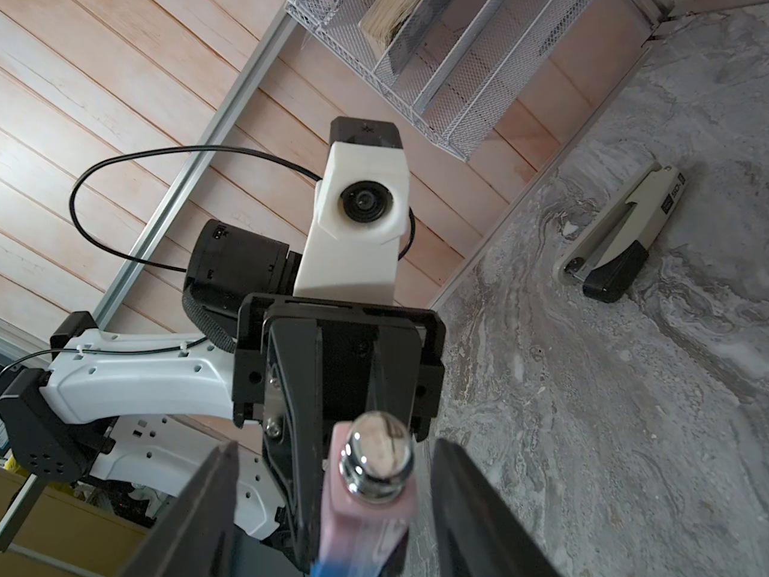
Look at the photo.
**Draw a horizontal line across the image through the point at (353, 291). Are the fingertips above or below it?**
The fingertips appear below the point at (353, 291) in the image.

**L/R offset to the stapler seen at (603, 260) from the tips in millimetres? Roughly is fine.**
Estimate: 262 millimetres to the right.

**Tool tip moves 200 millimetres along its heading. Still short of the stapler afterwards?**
Yes.

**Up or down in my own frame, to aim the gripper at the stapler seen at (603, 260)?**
Go down.

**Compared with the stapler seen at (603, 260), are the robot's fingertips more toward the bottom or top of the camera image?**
The robot's fingertips are closer to the bottom edge than the stapler seen at (603, 260).

